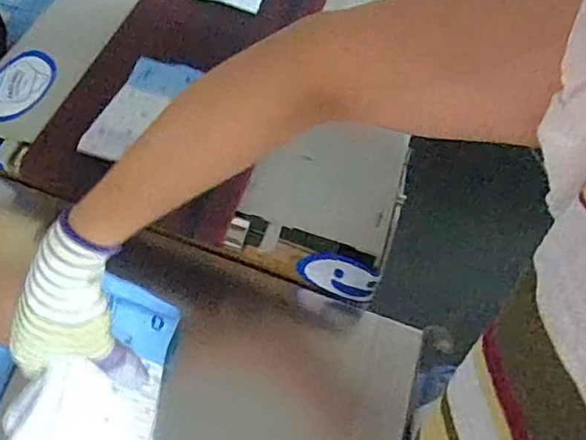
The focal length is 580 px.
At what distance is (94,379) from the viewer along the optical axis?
42.6 cm

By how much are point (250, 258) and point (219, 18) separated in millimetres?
282

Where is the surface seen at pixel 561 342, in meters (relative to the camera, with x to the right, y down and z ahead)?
(0.113, 0.051, 0.280)

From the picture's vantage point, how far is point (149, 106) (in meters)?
0.517

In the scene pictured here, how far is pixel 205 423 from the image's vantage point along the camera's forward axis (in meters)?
0.735

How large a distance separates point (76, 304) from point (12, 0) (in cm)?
77.7

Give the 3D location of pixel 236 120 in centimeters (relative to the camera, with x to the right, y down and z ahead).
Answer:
(-3.6, -6.2, 35.7)

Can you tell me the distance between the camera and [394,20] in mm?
318

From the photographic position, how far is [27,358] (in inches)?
16.44

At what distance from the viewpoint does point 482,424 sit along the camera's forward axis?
13.31 inches

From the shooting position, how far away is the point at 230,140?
1.206 feet

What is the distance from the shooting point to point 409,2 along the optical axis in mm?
316

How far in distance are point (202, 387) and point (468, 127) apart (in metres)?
0.523

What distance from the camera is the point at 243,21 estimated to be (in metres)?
0.638

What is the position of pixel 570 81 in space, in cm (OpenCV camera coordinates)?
(10.9, -5.6, 24.7)

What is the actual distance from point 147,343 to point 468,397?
9.49 inches
